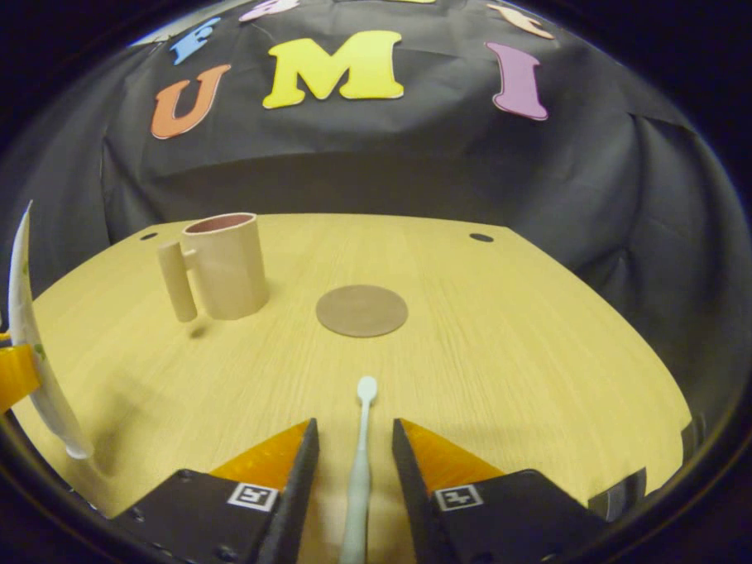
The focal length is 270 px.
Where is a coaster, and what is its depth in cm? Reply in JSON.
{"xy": [361, 310], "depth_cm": 25.1}
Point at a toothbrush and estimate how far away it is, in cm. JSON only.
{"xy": [357, 488], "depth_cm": 10.4}
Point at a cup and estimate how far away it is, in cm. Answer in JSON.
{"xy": [226, 265], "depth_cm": 19.9}
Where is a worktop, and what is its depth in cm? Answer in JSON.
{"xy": [506, 348], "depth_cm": 20.3}
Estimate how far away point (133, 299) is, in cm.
26.8
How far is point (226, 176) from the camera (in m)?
0.599
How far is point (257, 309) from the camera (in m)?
0.246
